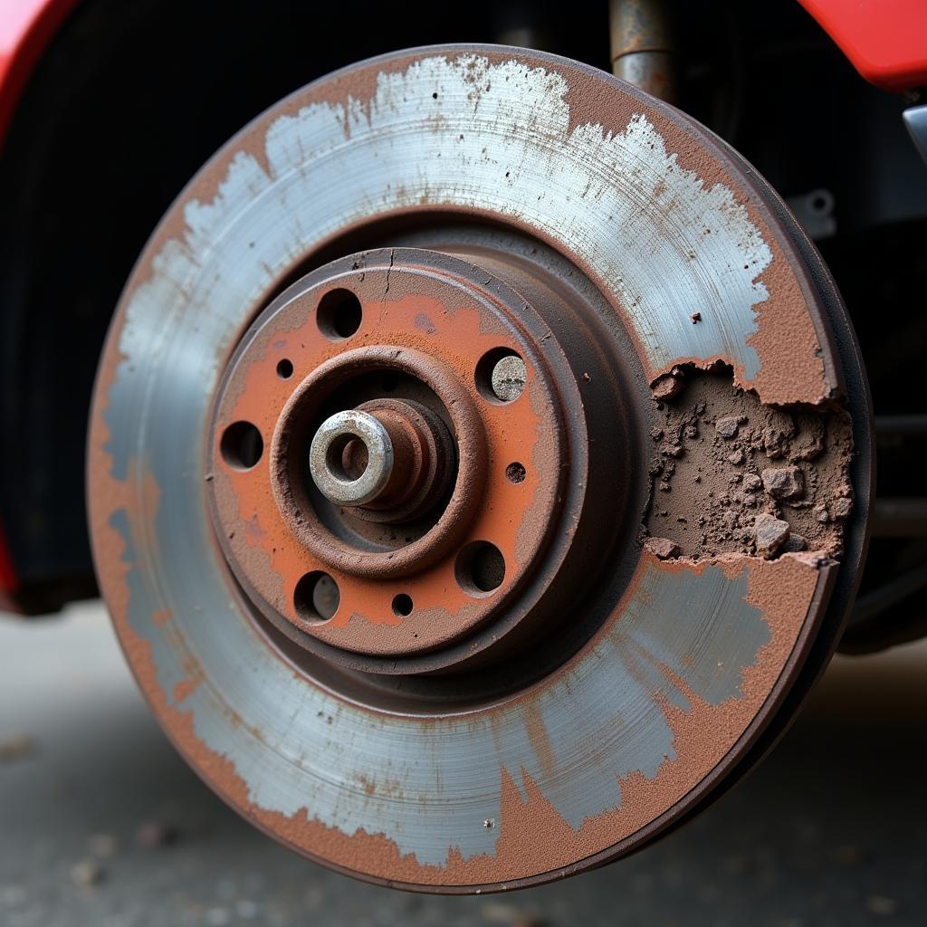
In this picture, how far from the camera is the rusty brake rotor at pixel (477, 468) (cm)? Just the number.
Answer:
53.6
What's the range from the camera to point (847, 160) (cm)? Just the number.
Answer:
64.6
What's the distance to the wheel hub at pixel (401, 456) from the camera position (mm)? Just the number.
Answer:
538
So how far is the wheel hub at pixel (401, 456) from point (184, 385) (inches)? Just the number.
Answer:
5.5
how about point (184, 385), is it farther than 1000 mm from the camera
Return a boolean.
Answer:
false
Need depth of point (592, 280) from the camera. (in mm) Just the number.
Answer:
555
